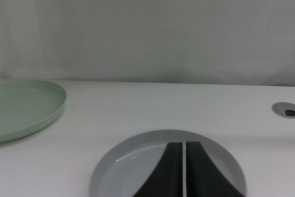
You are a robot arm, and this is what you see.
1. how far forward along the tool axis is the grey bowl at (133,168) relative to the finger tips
19.1cm.
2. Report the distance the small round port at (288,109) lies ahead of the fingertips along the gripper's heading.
37.0cm.
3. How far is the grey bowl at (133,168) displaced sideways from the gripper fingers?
Left 6.1cm.
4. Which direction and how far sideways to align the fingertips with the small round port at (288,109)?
Right 20.8cm.
